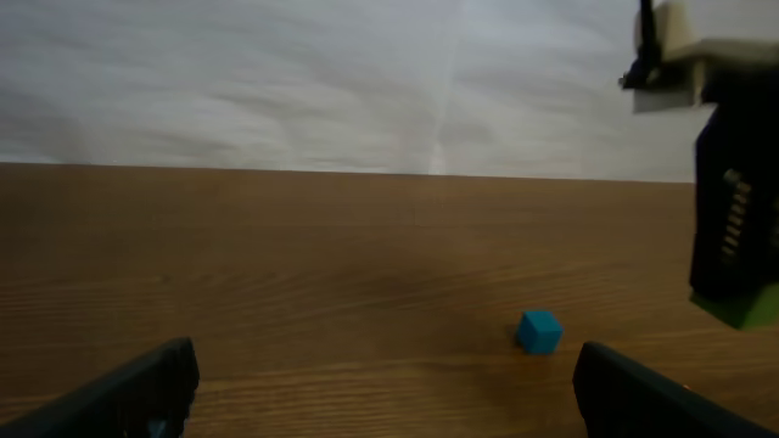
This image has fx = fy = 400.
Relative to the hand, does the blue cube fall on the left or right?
right
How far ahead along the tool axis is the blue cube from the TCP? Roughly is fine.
8 inches
